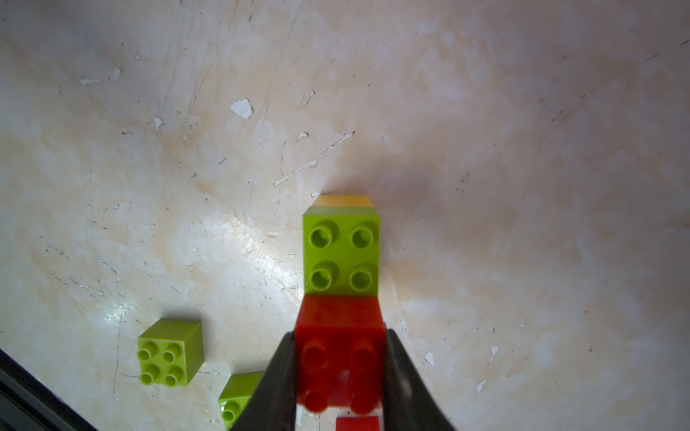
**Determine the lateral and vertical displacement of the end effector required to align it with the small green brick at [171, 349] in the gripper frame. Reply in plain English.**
Roughly 106 mm to the left and 57 mm down.

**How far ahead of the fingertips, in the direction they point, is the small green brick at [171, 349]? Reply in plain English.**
Close to 36 mm.

